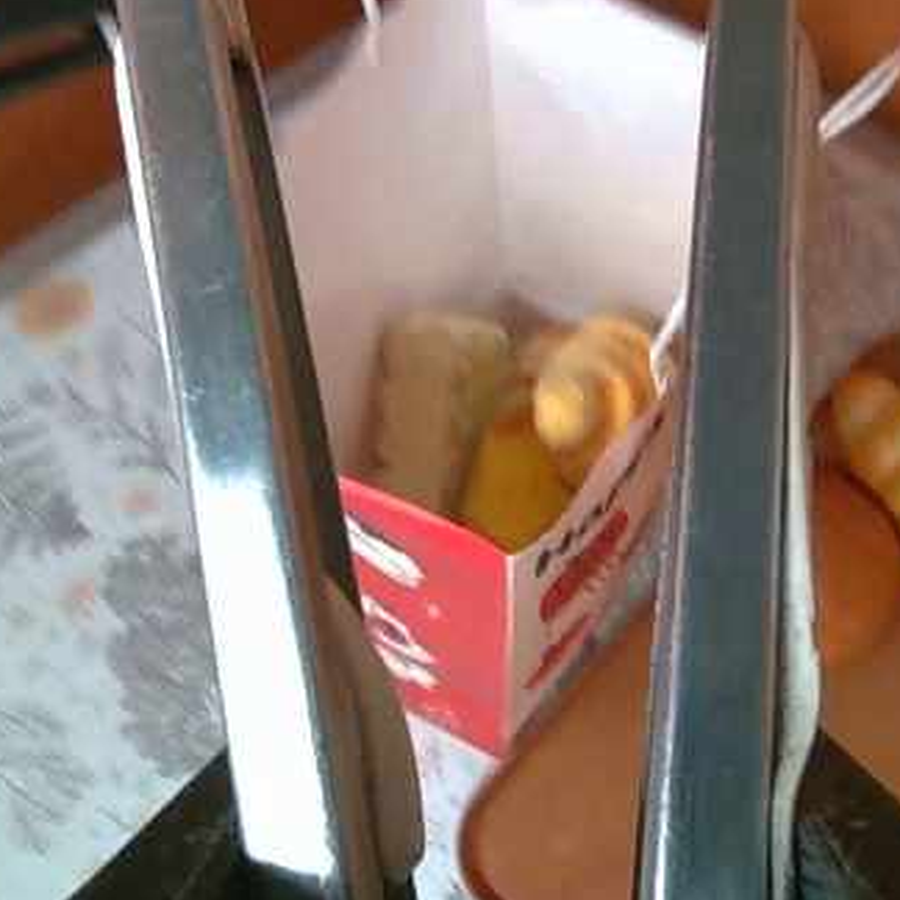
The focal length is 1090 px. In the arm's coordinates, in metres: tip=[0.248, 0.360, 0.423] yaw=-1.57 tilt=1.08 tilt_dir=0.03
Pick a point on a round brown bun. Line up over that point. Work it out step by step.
Round brown bun: pixel (856, 568)
Going straight down, the gripper lands: below the picture
Gap right in the picture ≈ 0.139 m
Gap up in the picture ≈ 0.184 m
Picture right, in the arm's axes = (cos(yaw), sin(yaw)) = (cos(-1.57), sin(-1.57)) = (0.001, -1.000)
Picture up, in the arm's axes = (-sin(yaw), cos(yaw)) = (1.000, 0.001)
Move = gap right × picture right + gap up × picture up = 0.139 × (0.001, -1.000) + 0.184 × (1.000, 0.001) = (0.184, -0.139) m
Goal = tip + move = (0.248, 0.360) + (0.184, -0.139) = (0.432, 0.221) m
Length of the move = √(0.184² + (-0.139)²) = 0.231 m
Lined up before moving (within 0.02 m)? 0.231 ≥ 0.02, so no
